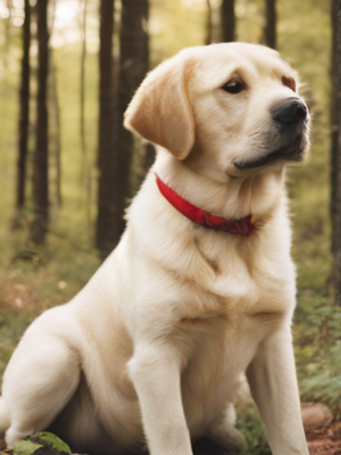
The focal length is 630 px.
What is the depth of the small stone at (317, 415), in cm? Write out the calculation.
Edges: (301, 417), (333, 417)
Physical span ≈ 19.3 cm
Span in pixels = 333 − 301 = 32 px
Depth = focal length × physical span ÷ span in pixels = 630 × 19.3 ÷ 32 = 380.0 cm
